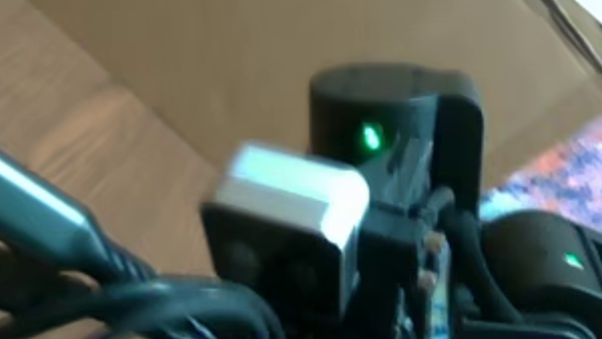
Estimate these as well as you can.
If you measured from the camera, how much farther would point (163, 179) be than point (518, 221)?

It's 46.8 centimeters farther away.

If you measured from the camera, how much farther would point (422, 27) be than point (478, 293)?

It's 51.2 centimeters farther away.

If you measured from the camera, how much farther would point (235, 9) be than point (440, 97)?

It's 52.4 centimeters farther away.

What is the depth value of point (169, 9)?

It's roughly 77.8 centimeters from the lens.

